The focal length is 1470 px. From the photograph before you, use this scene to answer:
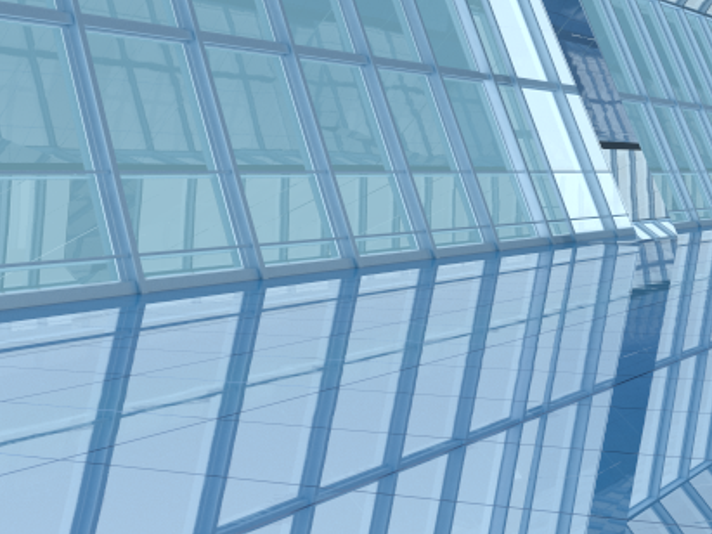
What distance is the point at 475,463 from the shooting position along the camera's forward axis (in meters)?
5.12

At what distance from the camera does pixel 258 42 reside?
1576 centimetres

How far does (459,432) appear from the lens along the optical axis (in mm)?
5713

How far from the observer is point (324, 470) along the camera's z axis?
498cm

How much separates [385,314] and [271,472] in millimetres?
5582

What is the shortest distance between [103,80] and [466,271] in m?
28.1

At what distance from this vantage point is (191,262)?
132ft

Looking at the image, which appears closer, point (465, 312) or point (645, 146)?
point (465, 312)

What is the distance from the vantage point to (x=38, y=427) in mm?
5774

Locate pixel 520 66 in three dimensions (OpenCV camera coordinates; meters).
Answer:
(2.41, -2.77, 22.07)

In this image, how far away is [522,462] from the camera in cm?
516

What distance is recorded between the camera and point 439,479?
4860 millimetres

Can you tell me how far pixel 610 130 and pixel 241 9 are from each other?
1947 cm

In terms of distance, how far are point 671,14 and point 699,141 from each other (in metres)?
5.68

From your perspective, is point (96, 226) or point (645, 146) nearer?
point (96, 226)

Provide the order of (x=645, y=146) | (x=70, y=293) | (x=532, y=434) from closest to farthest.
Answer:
(x=532, y=434) < (x=70, y=293) < (x=645, y=146)

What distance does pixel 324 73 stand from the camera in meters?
39.2

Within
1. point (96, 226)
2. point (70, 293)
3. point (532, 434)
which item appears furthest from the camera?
point (96, 226)

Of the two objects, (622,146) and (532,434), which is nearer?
(532,434)

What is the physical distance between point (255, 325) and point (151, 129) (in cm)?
3174

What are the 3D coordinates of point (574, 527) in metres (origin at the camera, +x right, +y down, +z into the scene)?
(0.52, 0.59, 4.24)

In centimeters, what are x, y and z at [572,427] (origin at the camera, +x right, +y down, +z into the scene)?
(74, 50, 584)

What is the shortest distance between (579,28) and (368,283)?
10570 mm
